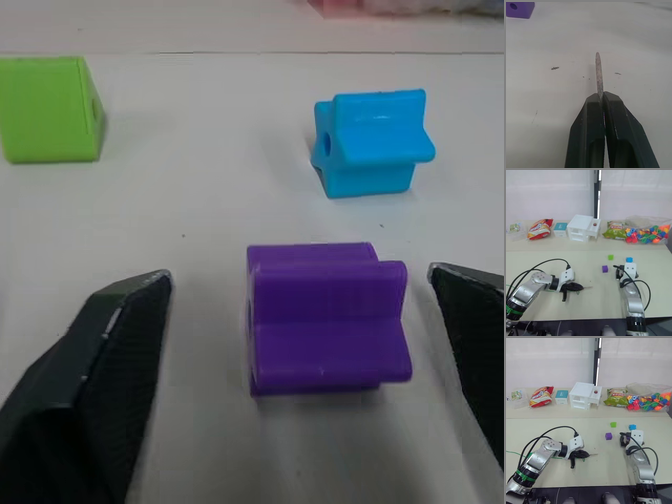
[request] I'd like the distance from the camera to the purple block at column 328, row 317.
[reply] 8.3 cm.
[request] is the blue block at column 374, row 144 further away than 6.8 cm from cam
Reply YES or NO.
[reply] YES.
[request] If you stretched a string from the surface at column 308, row 449 straight to the blue block at column 374, row 144, how long would it be?
[reply] 9.0 cm.
[request] Does the surface at column 308, row 449 sit beyond the 6 cm mark from the camera? Reply YES or NO.
[reply] YES.
[request] is the surface at column 265, row 180 behind the surface at column 319, row 277 depth-wise
Reply YES or NO.
[reply] YES.
[request] How far is the purple block at column 328, row 317 away from the surface at column 101, row 292?
[reply] 4.4 cm.
[request] Which is closer: the surface at column 321, row 183, the surface at column 91, row 318?
[reply] The surface at column 91, row 318.
[request] What's the spatial distance between the surface at column 91, row 318 and the surface at column 265, row 180?
[reply] 9.0 cm.
